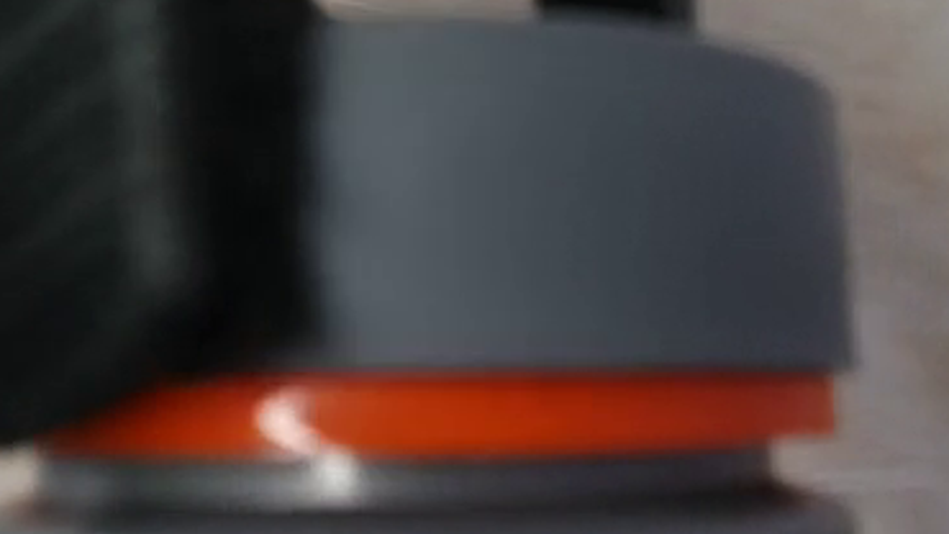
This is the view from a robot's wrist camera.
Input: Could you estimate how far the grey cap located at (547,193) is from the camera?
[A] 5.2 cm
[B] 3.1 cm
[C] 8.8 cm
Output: A
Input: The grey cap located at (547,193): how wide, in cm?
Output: 1.4 cm
